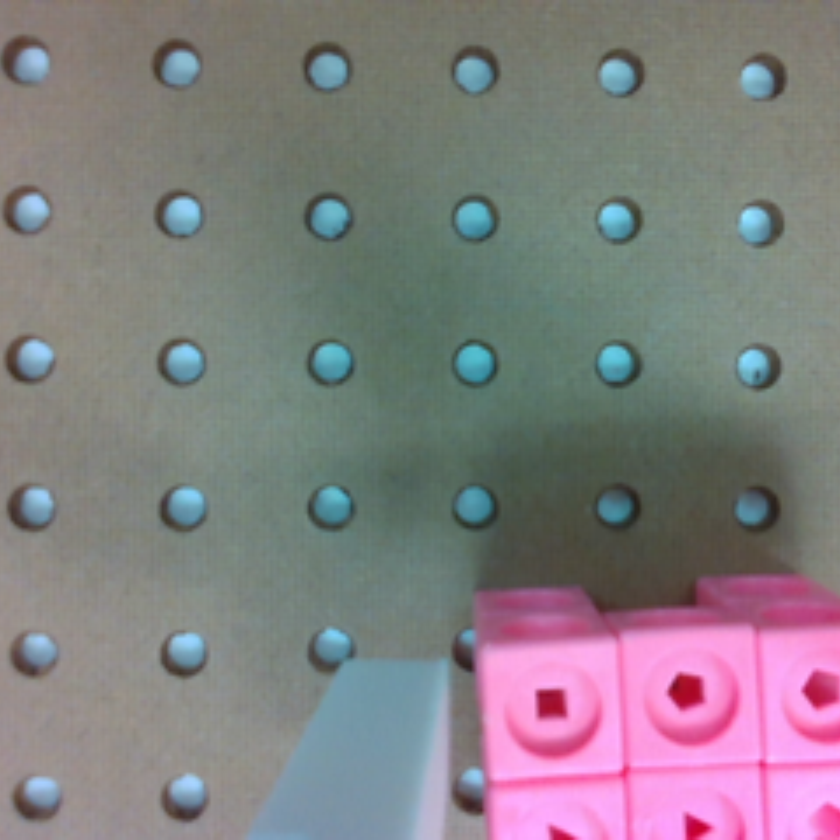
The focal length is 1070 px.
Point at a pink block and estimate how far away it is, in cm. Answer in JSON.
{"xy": [687, 656], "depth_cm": 15.3}
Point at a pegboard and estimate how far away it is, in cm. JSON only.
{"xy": [253, 141], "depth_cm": 18.6}
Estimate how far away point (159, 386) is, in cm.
18.6
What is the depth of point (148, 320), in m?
0.186
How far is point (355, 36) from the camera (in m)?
0.186
